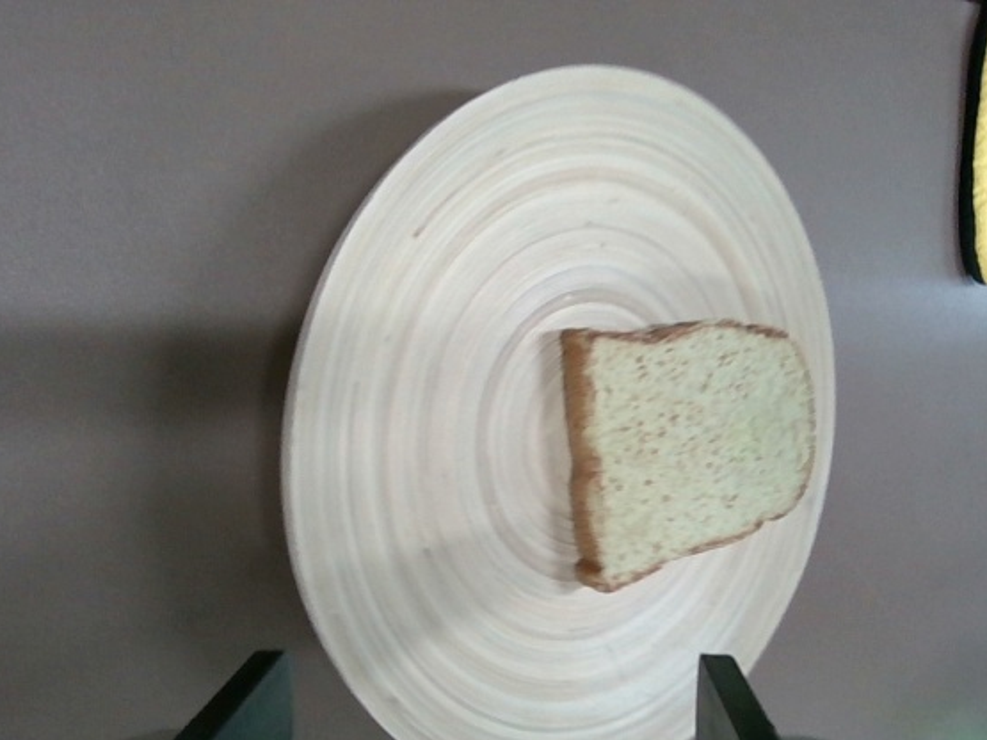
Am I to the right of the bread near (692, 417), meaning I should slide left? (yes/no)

No

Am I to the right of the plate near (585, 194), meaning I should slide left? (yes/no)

No

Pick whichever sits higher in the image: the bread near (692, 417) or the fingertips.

The bread near (692, 417)

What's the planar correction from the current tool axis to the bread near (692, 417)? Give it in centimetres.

Right 8 centimetres and up 6 centimetres

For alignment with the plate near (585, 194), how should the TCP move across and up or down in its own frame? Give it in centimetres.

Right 3 centimetres and up 15 centimetres

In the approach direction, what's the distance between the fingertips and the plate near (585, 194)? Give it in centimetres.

14 centimetres

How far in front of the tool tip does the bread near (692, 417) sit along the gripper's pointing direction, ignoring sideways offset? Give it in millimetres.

170 millimetres

